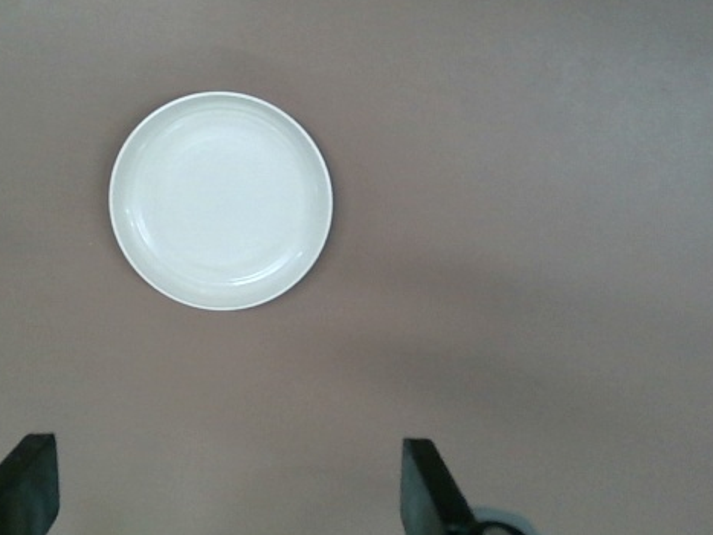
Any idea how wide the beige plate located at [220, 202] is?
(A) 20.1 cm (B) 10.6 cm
(A) 20.1 cm

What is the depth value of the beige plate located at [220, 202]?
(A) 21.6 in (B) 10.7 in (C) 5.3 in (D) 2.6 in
(A) 21.6 in

